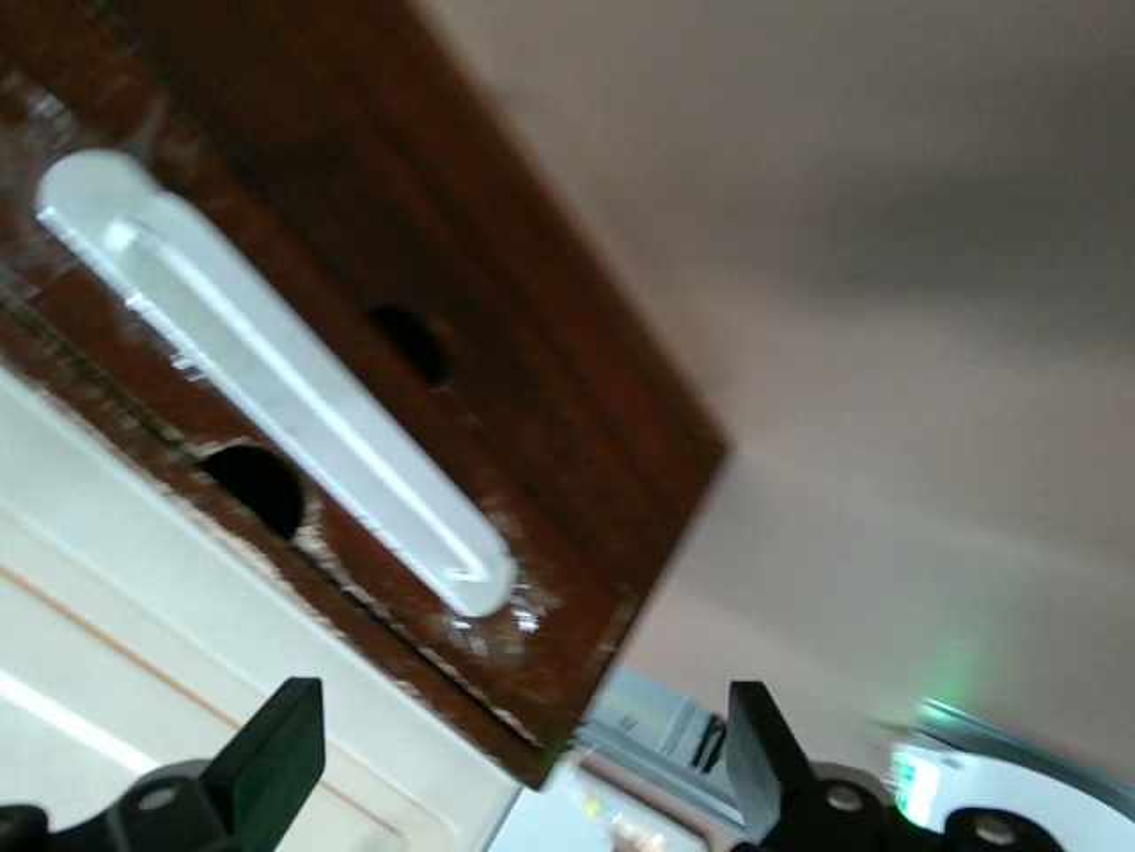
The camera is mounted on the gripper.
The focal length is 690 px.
1. longest dimension the white handle near x=174, y=270
Use a full sentence.
Along its longest axis, the white handle near x=174, y=270 measures 21.0 cm.
2. For a two-finger grasp, how wide is the white handle near x=174, y=270? Use a full sentence.
Side to side, the width of the white handle near x=174, y=270 is about 3.5 cm.
